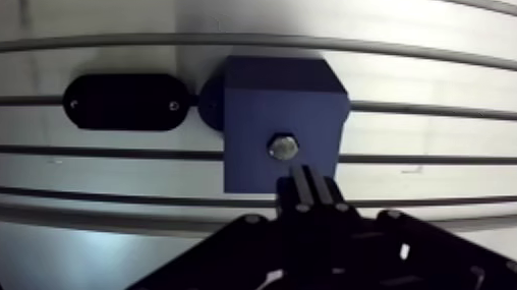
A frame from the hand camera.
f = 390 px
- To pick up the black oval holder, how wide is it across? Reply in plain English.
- Maybe 4.4 cm.
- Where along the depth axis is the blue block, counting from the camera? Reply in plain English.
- Somewhere near 23.5 cm.
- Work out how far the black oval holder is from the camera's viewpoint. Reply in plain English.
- About 29.1 cm.
